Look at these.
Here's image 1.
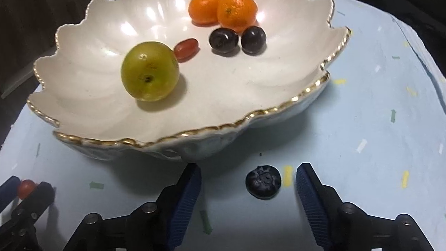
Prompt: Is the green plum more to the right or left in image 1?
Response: Left.

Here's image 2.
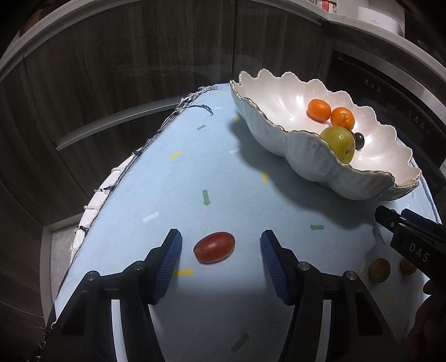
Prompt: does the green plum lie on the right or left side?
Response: Right.

